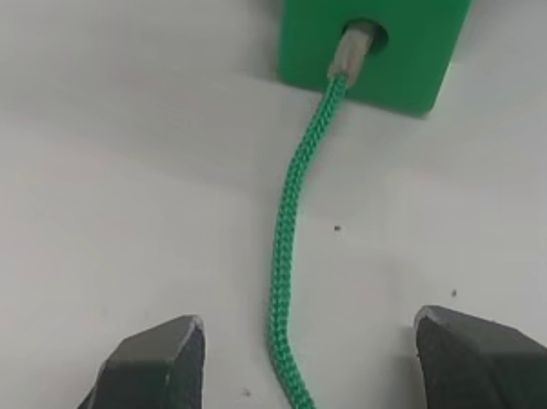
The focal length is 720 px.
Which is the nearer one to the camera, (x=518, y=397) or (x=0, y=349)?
(x=518, y=397)

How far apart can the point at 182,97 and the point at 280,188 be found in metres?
0.026

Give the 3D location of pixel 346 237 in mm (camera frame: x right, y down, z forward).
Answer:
(11, 5, 112)

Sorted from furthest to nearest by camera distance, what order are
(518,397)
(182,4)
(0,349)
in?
(182,4) > (0,349) > (518,397)

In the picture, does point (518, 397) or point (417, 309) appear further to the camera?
point (417, 309)

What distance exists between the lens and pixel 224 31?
13.6 centimetres

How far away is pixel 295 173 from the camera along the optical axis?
11.4 cm

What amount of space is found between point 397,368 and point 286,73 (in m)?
0.055

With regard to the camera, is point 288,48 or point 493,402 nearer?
point 493,402

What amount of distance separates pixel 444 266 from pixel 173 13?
70 mm

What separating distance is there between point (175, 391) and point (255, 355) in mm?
29

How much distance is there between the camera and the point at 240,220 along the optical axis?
0.370 feet

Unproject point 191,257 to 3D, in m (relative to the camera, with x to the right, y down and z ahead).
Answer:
(-0.013, 0.008, 0.109)

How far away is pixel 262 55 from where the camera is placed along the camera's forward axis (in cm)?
13.3

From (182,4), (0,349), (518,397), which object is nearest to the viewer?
(518,397)

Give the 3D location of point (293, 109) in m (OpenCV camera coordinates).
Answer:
(0.003, -0.016, 0.126)

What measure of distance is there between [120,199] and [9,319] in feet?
0.084

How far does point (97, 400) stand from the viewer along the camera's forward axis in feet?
0.228

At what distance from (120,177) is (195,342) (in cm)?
3.8

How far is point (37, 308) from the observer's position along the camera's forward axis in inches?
4.08

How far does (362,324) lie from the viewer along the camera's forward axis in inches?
4.09

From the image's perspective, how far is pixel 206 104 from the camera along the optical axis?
0.126 metres

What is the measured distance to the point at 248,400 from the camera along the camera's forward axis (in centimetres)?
9.6
